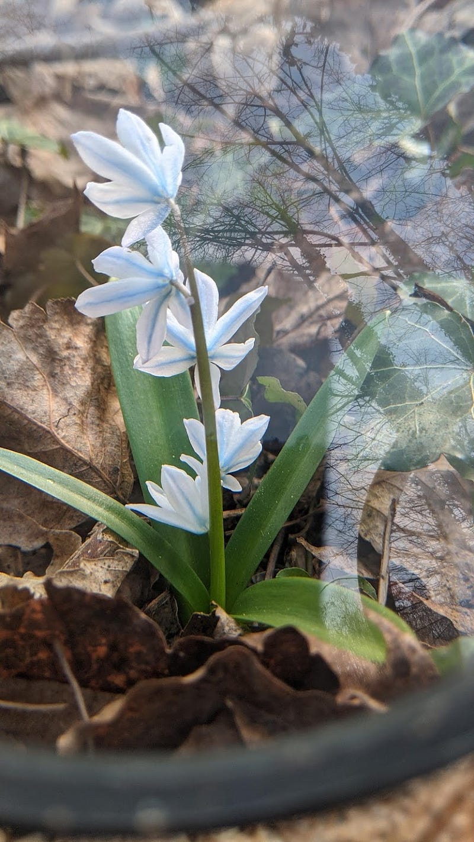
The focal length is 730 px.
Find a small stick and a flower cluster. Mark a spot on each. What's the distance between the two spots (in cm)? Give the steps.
Small stick: at (386, 555), depth ≈ 16.5 cm
Flower cluster: at (167, 307), depth ≈ 15.0 cm
Offset across the image ≈ 7.2 cm
Depth offset = 16.5 - 15.0 = 1.5 cm
Total distance = sqrt(offset across the image^2 + depth offset^2) = sqrt(7.2^2 + 1.5^2) = 7.4 cm
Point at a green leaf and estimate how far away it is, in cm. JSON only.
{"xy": [297, 461], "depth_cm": 18.8}
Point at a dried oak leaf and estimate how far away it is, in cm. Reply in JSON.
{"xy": [205, 704], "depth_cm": 12.4}
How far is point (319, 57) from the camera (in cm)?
19.5
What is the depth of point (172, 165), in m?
0.14
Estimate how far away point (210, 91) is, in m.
0.20
